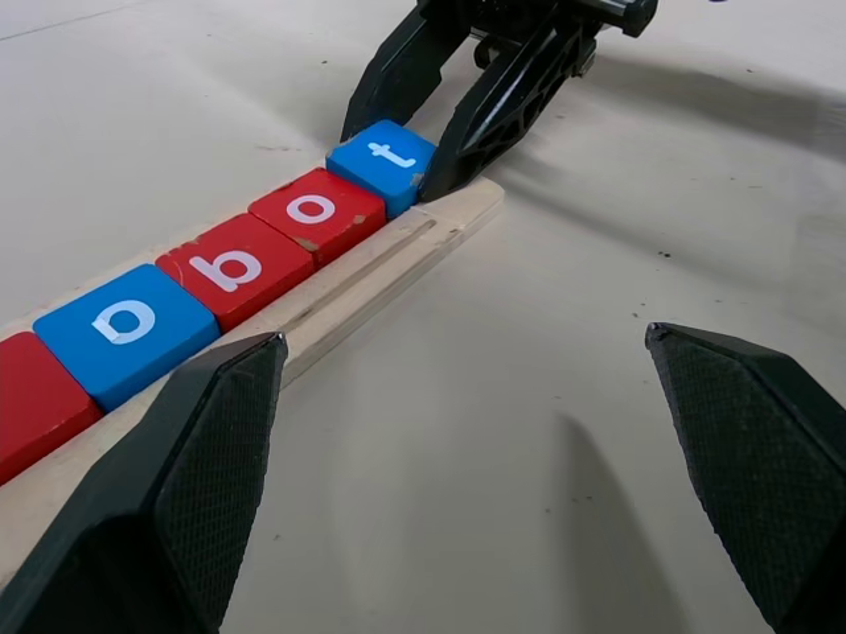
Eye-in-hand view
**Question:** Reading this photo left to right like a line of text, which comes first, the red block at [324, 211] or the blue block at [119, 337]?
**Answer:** the blue block

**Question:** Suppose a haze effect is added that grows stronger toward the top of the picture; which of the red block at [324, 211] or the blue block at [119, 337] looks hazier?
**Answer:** the red block

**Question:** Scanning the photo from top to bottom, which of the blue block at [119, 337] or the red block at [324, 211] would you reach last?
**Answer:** the blue block

